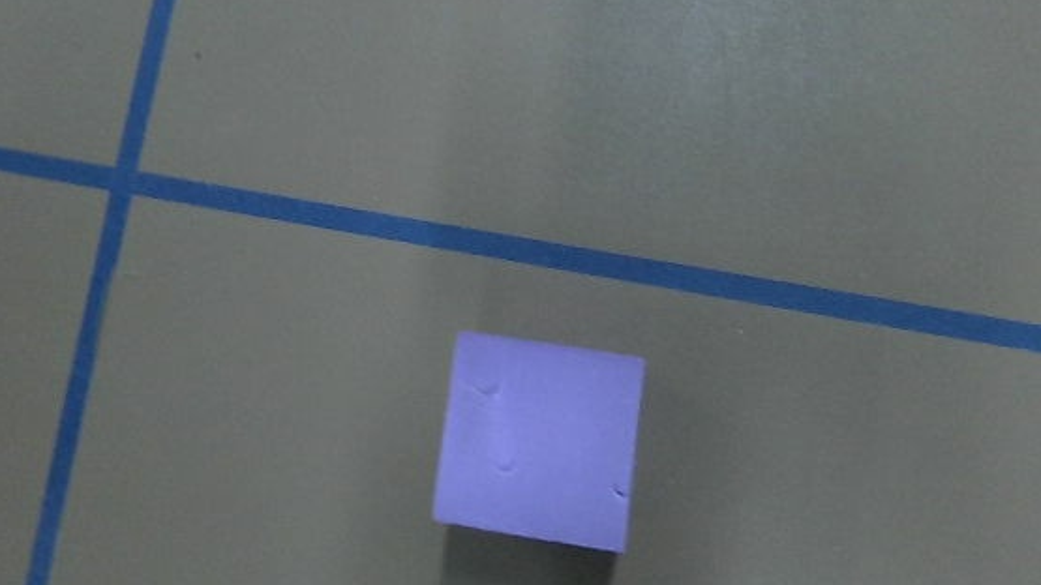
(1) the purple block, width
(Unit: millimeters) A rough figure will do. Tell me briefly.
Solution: Looks like 62 millimeters.
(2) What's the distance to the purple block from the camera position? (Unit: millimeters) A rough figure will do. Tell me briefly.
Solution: Maybe 279 millimeters.
